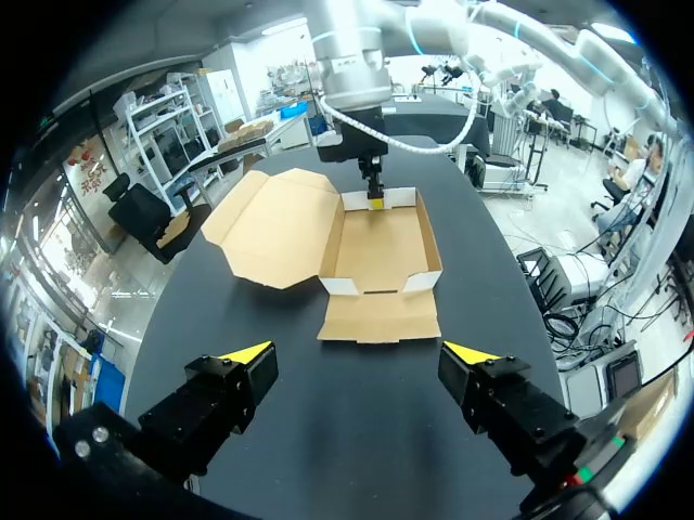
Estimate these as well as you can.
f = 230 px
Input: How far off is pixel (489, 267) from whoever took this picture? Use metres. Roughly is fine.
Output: 0.30 metres
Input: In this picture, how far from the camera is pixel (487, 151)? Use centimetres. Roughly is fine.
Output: 110 centimetres
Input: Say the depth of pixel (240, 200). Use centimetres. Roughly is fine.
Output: 30 centimetres
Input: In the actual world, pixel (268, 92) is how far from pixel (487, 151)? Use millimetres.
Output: 4200 millimetres
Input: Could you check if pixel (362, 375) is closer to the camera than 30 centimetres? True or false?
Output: true
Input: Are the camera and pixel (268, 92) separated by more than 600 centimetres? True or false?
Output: false
